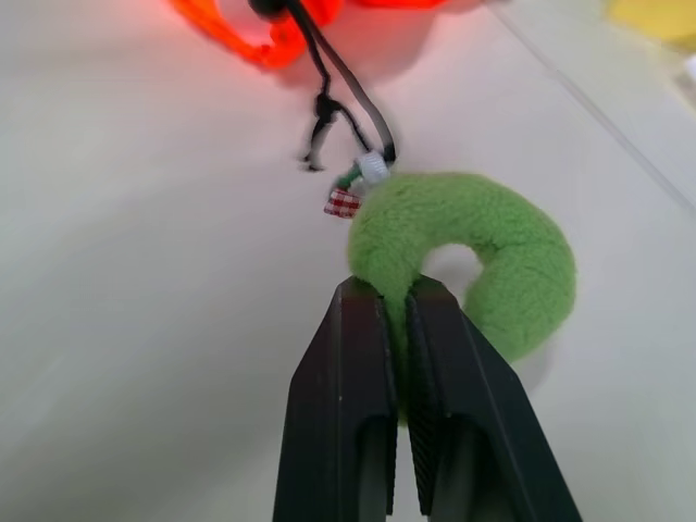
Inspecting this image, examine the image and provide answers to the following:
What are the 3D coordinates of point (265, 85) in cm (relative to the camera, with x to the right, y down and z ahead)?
(-3.2, -7.3, 17.8)

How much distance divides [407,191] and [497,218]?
21mm

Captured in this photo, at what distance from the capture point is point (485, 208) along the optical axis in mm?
92

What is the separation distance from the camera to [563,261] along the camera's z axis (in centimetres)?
9.5

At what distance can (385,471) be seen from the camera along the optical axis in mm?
64

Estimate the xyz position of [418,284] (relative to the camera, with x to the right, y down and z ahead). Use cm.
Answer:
(1.5, 0.5, 8.5)

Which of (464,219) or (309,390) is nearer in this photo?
(309,390)

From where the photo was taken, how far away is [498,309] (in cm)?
9.1

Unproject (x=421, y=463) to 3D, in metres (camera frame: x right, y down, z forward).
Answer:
(0.013, 0.033, 0.069)

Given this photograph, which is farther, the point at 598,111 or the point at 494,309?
the point at 598,111

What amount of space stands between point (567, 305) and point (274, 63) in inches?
5.65

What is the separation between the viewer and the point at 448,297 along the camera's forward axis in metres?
0.081

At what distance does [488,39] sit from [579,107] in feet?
0.204

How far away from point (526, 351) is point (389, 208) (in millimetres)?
44

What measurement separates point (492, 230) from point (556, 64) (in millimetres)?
206

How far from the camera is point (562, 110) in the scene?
0.227 metres

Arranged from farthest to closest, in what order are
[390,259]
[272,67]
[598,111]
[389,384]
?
[598,111]
[272,67]
[390,259]
[389,384]

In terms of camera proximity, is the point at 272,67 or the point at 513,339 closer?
the point at 513,339

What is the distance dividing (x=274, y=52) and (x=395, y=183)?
112 millimetres

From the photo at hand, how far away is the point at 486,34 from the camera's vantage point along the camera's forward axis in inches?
9.53

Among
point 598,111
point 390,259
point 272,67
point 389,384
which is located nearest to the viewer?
point 389,384

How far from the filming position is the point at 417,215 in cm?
8.8

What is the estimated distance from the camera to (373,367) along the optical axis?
0.213ft
